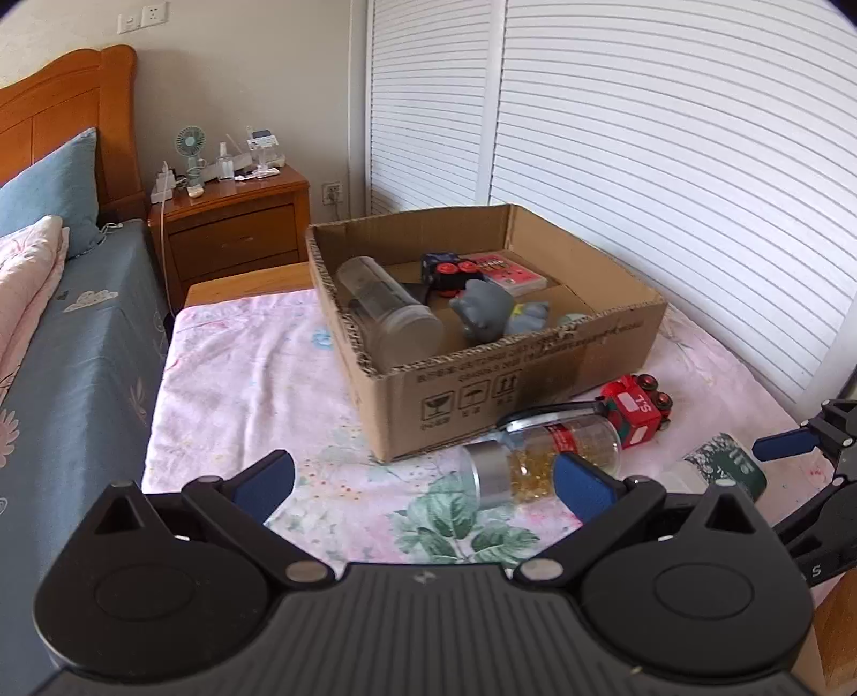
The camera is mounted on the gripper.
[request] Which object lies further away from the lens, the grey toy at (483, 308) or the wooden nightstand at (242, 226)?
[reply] The wooden nightstand is more distant.
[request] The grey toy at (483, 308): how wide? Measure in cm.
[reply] 4.3 cm wide.
